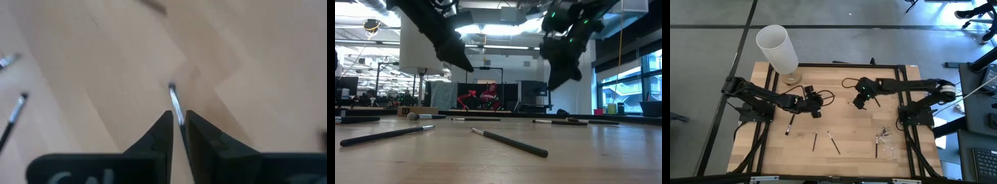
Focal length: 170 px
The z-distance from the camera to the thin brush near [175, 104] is 20.4 centimeters.
